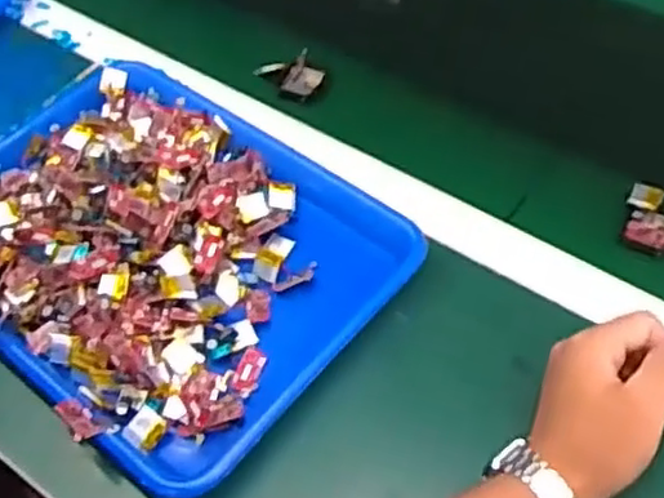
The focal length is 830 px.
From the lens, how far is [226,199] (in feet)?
1.939

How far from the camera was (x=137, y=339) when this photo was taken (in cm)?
52.9

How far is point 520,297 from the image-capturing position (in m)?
0.585

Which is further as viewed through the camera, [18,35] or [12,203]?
[18,35]

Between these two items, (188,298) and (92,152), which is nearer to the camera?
(188,298)

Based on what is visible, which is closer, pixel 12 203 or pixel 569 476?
pixel 569 476

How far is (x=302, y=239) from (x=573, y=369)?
223 millimetres

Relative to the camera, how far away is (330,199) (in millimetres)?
602

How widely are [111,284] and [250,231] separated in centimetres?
10.4

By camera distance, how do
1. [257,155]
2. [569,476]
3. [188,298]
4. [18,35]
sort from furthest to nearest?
1. [18,35]
2. [257,155]
3. [188,298]
4. [569,476]

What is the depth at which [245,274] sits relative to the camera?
579 millimetres

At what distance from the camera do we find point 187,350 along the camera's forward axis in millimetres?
538

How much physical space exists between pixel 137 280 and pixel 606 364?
299 mm

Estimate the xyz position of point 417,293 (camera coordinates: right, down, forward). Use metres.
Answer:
(0.058, 0.030, 0.568)

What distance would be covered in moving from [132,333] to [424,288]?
0.647 feet

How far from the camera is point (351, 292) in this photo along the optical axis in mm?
557

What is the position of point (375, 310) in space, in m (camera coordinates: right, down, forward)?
(0.029, 0.040, 0.544)

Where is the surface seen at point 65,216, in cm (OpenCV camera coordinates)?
(-18.8, -2.3, 58.4)

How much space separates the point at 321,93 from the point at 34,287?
280mm

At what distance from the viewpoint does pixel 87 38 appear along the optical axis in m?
0.745

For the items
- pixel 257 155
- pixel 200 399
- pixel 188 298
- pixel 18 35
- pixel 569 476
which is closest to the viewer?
pixel 569 476

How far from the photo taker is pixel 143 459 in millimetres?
489

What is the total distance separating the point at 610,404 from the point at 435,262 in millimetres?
171
